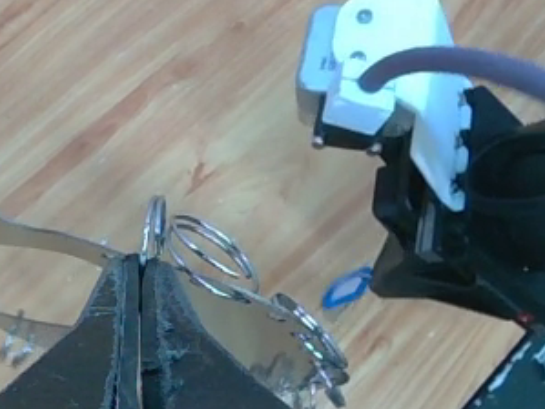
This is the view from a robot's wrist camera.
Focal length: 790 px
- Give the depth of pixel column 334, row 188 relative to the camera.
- 50.2 centimeters
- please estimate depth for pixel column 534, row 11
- 57.9 centimeters
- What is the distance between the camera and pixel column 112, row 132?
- 48.1 centimeters
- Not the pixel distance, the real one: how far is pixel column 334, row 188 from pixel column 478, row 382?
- 13.9 centimeters
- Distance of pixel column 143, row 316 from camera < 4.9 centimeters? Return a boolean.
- false
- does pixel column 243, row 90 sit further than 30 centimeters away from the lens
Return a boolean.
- true
